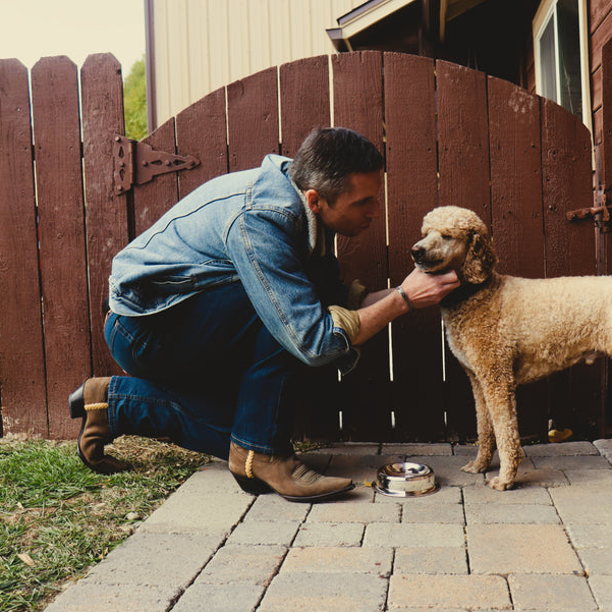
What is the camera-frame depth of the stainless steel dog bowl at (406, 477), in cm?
286.5
